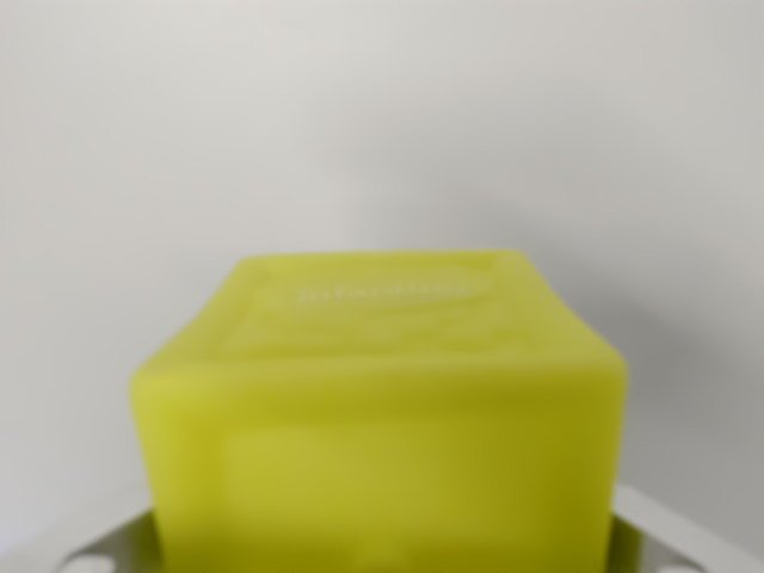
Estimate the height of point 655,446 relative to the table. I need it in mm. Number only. 0
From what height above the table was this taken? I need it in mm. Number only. 236
